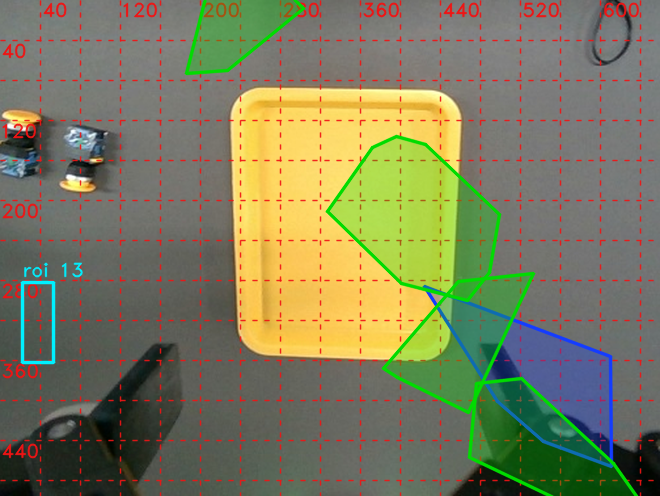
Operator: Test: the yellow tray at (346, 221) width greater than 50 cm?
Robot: no
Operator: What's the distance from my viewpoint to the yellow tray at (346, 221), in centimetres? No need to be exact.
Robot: 64 cm
